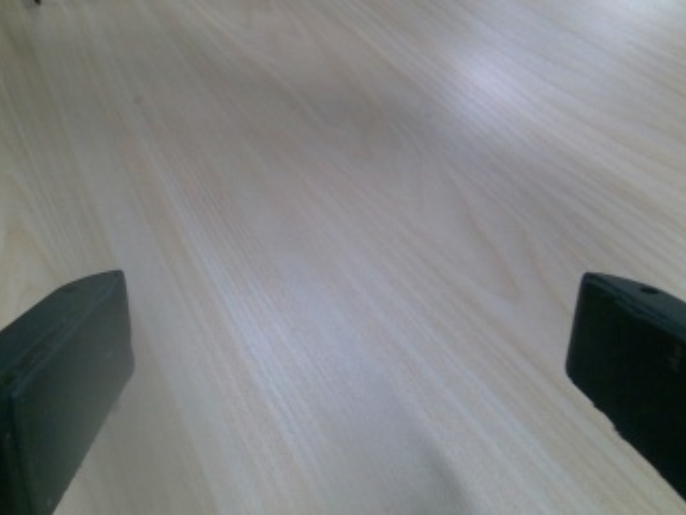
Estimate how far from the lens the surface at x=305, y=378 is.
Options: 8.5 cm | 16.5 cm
16.5 cm
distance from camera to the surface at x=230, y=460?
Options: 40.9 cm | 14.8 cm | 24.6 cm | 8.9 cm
14.8 cm
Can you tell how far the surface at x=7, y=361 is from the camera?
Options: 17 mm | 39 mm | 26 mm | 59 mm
59 mm
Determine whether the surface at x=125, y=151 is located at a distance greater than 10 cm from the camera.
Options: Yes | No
Yes
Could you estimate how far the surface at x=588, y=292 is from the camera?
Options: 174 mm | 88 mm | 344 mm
88 mm
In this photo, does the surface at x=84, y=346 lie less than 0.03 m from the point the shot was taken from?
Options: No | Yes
No
